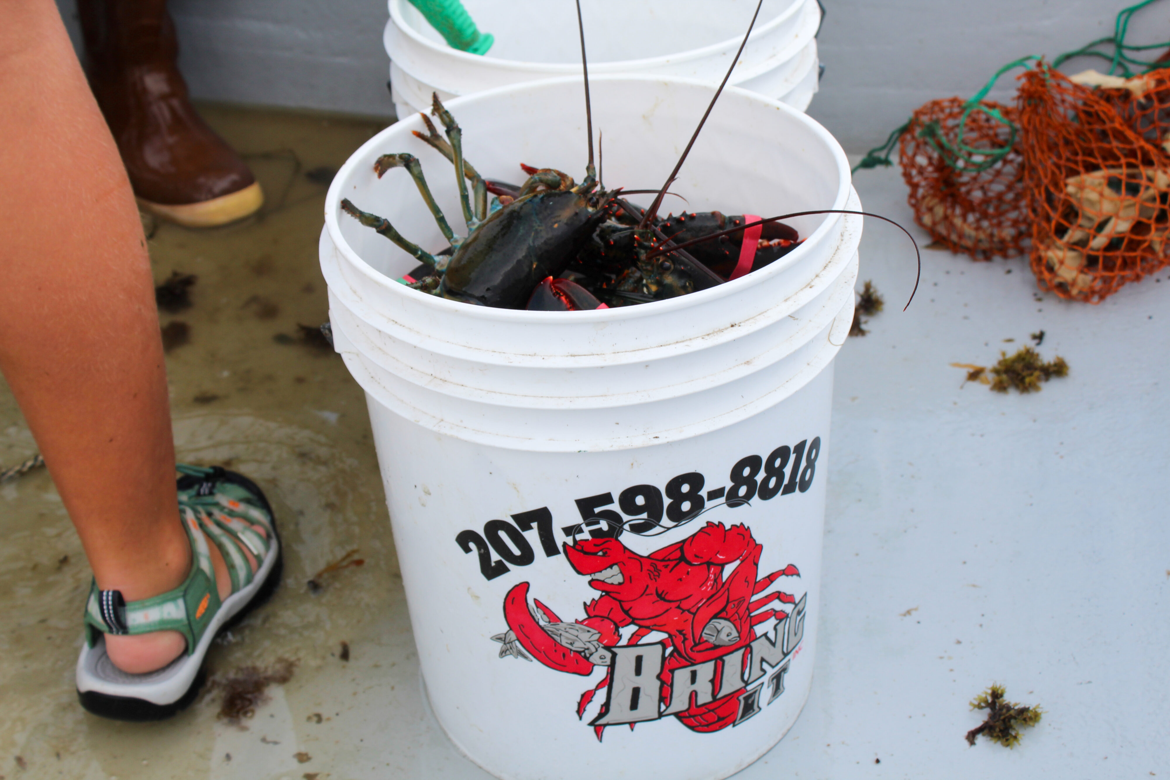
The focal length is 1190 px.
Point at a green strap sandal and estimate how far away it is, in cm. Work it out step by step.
Position in the image: (185, 602)
Opposite edges: (106, 715), (258, 488)
Size in the image = √((258 - 106)² + (715 - 488)²) = 273 px
Actual size ≈ 19.5 cm
Depth = focal length × actual size / size in the image = 1190 × 19.5 / 273 = 85.0 cm
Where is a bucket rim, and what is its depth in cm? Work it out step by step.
Position in the image: (596, 312)
Opposite edges: (329, 233), (848, 191)
Size in the image = √((848 - 329)² + (233 - 191)²) = 521 px
Actual size ≈ 27.5 cm
Depth = focal length × actual size / size in the image = 1190 × 27.5 / 521 = 62.8 cm
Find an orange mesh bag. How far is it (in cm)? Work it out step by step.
Position in the image: (967, 178)
Opposite edges: (939, 101), (995, 255)
Size in the image = √((995 - 939)² + (255 - 101)²) = 164 px
Actual size ≈ 16.6 cm
Depth = focal length × actual size / size in the image = 1190 × 16.6 / 164 = 120.5 cm
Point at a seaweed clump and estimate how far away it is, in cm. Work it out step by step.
Position in the image: (1025, 371)
Opposite edges: (991, 375), (1067, 365)
Size in the image = √((1067 - 991)² + (375 - 365)²) = 77 px
Actual size ≈ 6.8 cm
Depth = focal length × actual size / size in the image = 1190 × 6.8 / 77 = 105.1 cm
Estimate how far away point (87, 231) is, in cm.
72.3
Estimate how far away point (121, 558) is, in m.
0.801
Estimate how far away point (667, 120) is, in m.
0.820
